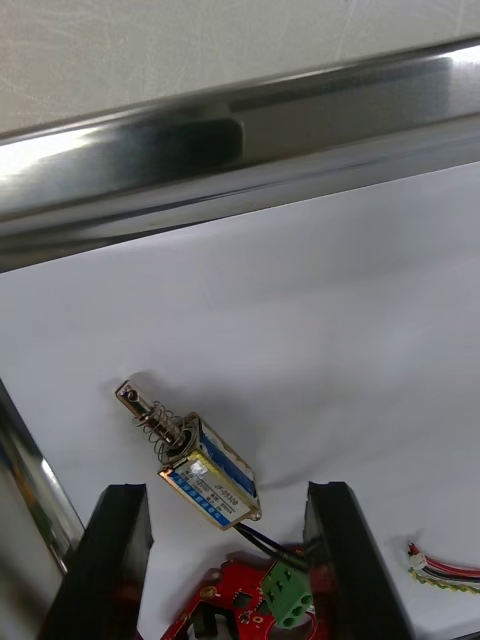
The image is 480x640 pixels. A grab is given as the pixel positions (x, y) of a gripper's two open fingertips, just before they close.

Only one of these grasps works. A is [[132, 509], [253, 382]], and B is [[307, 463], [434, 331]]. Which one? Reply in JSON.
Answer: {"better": "A", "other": "misses"}

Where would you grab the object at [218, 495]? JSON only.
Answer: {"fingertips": [[138, 479], [237, 405]]}

